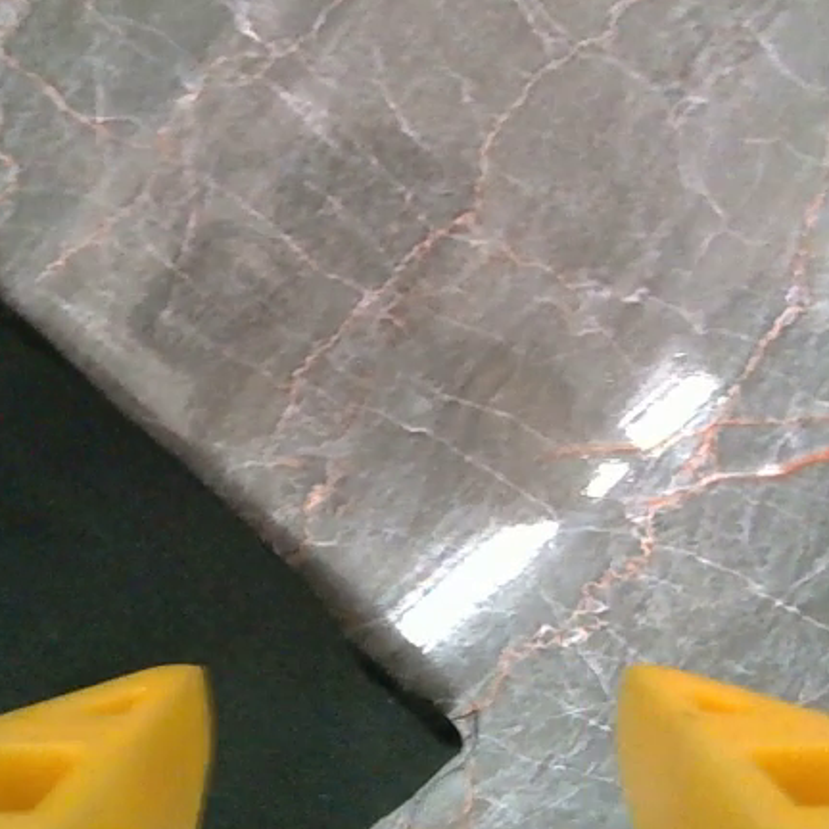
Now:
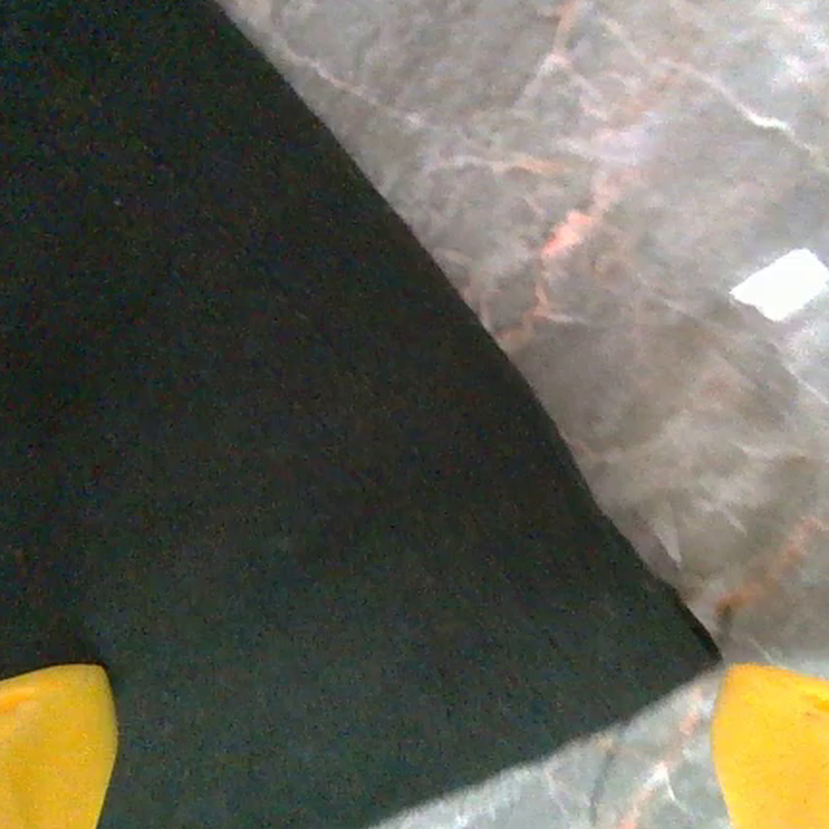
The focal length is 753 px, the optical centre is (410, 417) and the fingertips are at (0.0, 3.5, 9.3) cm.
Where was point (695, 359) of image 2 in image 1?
[410, 561]
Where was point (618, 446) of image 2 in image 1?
[374, 616]
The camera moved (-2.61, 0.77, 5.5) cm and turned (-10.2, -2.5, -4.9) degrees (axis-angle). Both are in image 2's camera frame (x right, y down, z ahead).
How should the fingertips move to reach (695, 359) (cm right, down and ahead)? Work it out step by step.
Match in image 1: (410, 561)
Lens distortion: small
Without the rotation = (410, 561) rotated by (10.2, 2.5, 4.9) degrees = (436, 426)
Disparity in x = 436 - 695 = -259 px
Pixels from centre = 436 - 410 = 26 px
Depth = (focal length * move right - pixels from centre * move ahead) / disparity = (753 * (-2.61) - 26 * 5.5) / (-259) = (-1965.33 - 143) / (-259) = -2108.33 / (-259) = 8.1 cm
Right of the camera = (x - centre x) * depth / focal length = (695 - 410) * 8.1 / 753 = 3.1 cm
Down from the camera = (y - centre y) * depth / focal length = (359 - 417) * 8.1 / 753 = -0.6 cm
From the fingertips = (right, down, depth) - fingertips = (3.1, -0.6, 8.1) - (0.0, 3.5, 9.3) = (3.1, -4.1, -1.2) cm
Would closing now pinch that exact spot? no
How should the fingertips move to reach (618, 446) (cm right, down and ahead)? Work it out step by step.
Match in image 1: (374, 616)
Lens distortion: small
Without the rotation = (374, 616) rotated by (10.2, 2.5, 4.9) degrees = (397, 475)
Disparity in x = 397 - 618 = -221 px
Pixels from centre = 397 - 410 = -13 px
Depth = (focal length * move right - pixels from centre * move ahead) / disparity = (753 * (-2.61) - (-13) * 5.5) / (-221) = (-1965.33 - (-71.5)) / (-221) = -1893.83 / (-221) = 8.6 cm
Right of the camera = (x - centre x) * depth / focal length = (618 - 410) * 8.6 / 753 = 2.4 cm
Down from the camera = (y - centre y) * depth / focal length = (446 - 417) * 8.6 / 753 = 0.3 cm
From the fingertips = (right, down, depth) - fingertips = (2.4, 0.3, 8.6) - (0.0, 3.5, 9.3) = (2.4, -3.2, -0.7) cm
Would closing now pinch that exact spot? no
